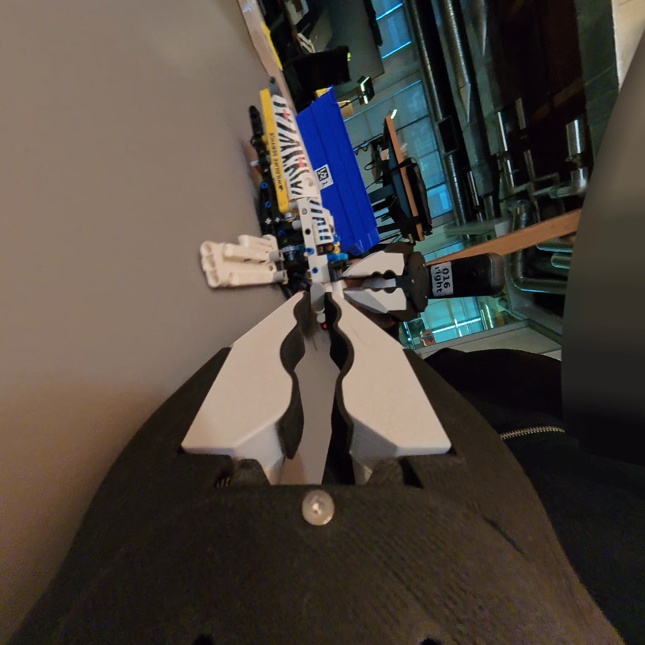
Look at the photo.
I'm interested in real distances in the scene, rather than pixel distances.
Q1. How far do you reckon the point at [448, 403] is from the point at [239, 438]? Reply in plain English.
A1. Going straight from the point at [448, 403] to the point at [239, 438] covers 56 mm.

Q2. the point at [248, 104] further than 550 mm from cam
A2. no

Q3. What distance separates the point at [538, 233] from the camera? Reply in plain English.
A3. From where the picture was taken, the point at [538, 233] is about 2615 mm away.

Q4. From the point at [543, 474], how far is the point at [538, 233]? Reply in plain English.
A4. The actual distance between the point at [543, 474] and the point at [538, 233] is close to 3193 mm.

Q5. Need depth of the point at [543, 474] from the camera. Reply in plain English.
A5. The distance between the lens and the point at [543, 474] is 241 mm.

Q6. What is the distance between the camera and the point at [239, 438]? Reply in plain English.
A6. The distance from the camera to the point at [239, 438] is 66 mm.

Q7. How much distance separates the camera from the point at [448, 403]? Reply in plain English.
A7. As far as I can tell, the point at [448, 403] is 75 mm from the camera.

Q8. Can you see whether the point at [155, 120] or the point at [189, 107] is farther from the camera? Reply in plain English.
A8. Of the point at [155, 120] and the point at [189, 107], the more distant from the viewpoint is the point at [189, 107].

